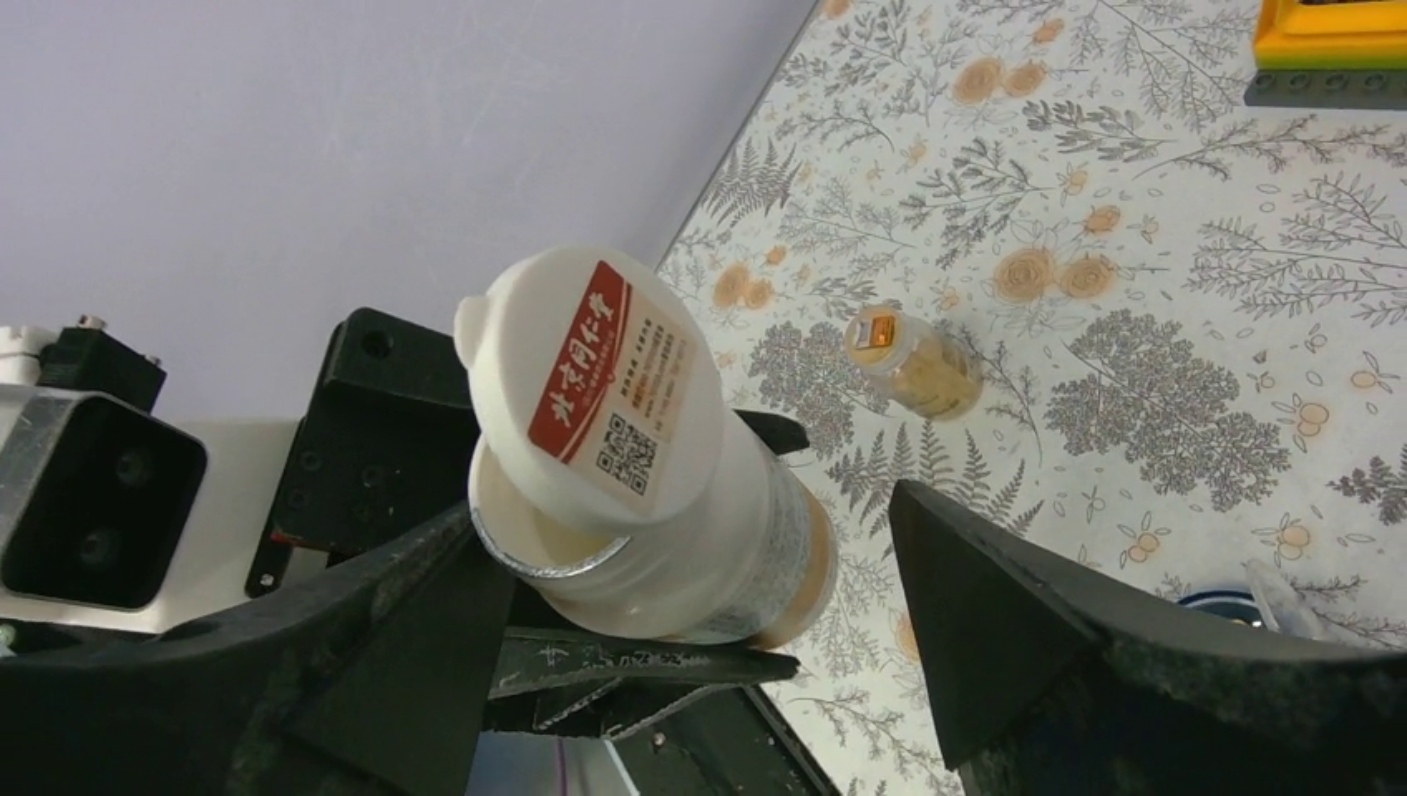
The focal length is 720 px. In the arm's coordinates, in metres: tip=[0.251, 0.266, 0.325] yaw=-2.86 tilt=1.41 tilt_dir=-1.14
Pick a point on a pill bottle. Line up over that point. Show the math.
Pill bottle: pixel (911, 360)
Where the gripper would land: (1156, 654)
Error right in the picture ≈ -0.064 m
Error up in the picture ≈ 0.162 m
Picture right, in the arm's axes = (cos(yaw), sin(yaw)) = (cos(-2.86), sin(-2.86)) = (-0.961, -0.278)
Picture up, in the arm's axes = (-sin(yaw), cos(yaw)) = (0.278, -0.961)
Move = error right × picture right + error up × picture up = -0.064 × (-0.961, -0.278) + 0.162 × (0.278, -0.961) = (0.107, -0.138) m
New position = tip + move = (0.251, 0.266) + (0.107, -0.138) = (0.358, 0.128) m
Distance to move = √(0.107² + (-0.138)²) = 0.175 m
Lined up already (within 0.02 m)? 0.175 ≥ 0.02, so no
